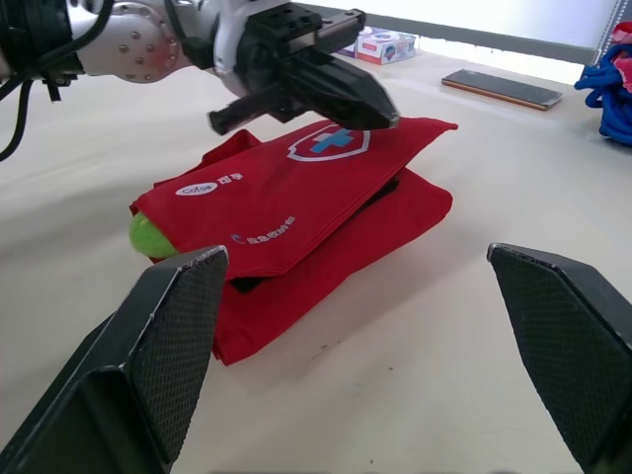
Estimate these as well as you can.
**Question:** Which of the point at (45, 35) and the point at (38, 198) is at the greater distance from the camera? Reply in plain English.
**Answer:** Given the point at (45, 35) and the point at (38, 198), the farther one from the lens is the point at (38, 198).

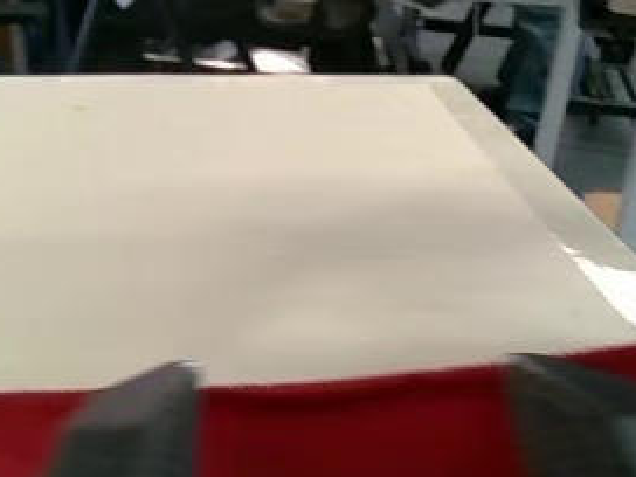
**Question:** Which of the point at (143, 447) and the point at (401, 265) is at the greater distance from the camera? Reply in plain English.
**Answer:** Given the point at (143, 447) and the point at (401, 265), the farther one from the lens is the point at (401, 265).

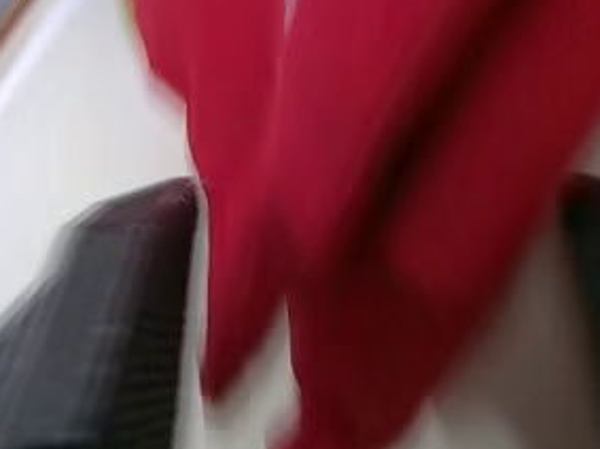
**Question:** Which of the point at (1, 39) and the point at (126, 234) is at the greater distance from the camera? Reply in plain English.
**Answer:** Given the point at (1, 39) and the point at (126, 234), the farther one from the lens is the point at (1, 39).

